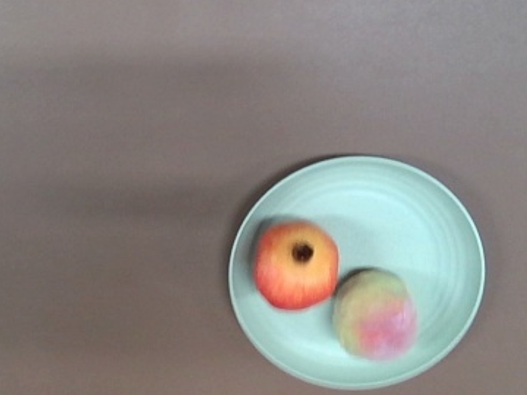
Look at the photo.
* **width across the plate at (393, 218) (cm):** 22.8
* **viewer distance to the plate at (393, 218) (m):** 0.506
